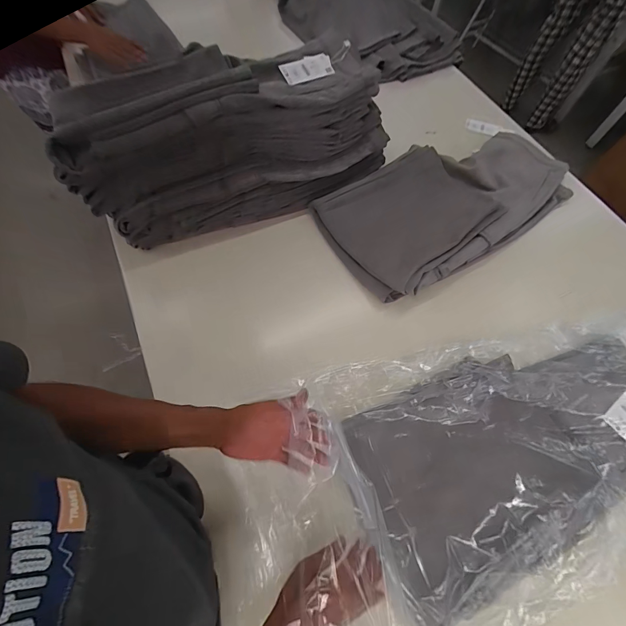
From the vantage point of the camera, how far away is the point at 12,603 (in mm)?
166

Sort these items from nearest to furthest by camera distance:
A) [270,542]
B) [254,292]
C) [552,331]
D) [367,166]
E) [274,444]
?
[274,444] < [270,542] < [552,331] < [367,166] < [254,292]

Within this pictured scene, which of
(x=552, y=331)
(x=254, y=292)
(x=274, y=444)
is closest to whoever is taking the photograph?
(x=274, y=444)

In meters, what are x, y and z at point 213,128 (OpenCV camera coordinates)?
(-0.174, -0.322, 0.584)

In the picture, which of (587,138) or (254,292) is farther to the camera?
(587,138)

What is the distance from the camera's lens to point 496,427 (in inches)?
23.24

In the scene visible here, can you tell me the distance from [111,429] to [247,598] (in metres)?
0.324

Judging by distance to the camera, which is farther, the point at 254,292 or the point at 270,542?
the point at 254,292

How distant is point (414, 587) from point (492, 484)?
196mm

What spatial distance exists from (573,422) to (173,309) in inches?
37.40

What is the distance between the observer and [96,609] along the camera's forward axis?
0.215 m

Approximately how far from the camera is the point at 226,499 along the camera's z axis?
0.530m

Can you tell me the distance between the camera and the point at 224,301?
951 mm

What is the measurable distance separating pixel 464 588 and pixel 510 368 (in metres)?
0.352

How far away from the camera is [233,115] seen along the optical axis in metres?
0.589

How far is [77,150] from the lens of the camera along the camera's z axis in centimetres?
51.3

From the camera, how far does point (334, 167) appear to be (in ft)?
2.524

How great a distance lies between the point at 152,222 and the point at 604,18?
2.307m

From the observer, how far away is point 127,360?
140.4 cm

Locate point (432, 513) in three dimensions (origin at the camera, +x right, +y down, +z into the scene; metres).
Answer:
(0.187, 0.315, 0.526)

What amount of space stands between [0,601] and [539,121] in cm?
274.6

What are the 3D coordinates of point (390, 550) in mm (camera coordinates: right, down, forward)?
(115, 352, 497)
